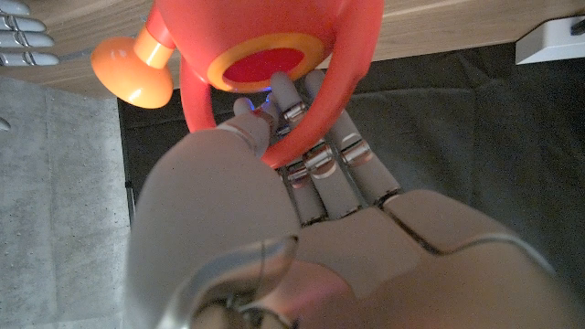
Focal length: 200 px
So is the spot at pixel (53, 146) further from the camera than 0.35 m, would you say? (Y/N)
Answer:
Y.
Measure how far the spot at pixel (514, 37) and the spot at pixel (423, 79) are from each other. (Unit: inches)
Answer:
About 6.8 in.
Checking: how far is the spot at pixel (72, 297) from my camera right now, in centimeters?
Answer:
About 74.6 cm.
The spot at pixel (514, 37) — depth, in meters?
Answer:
About 0.431 m.
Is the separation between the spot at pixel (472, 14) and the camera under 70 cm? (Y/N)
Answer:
Y.
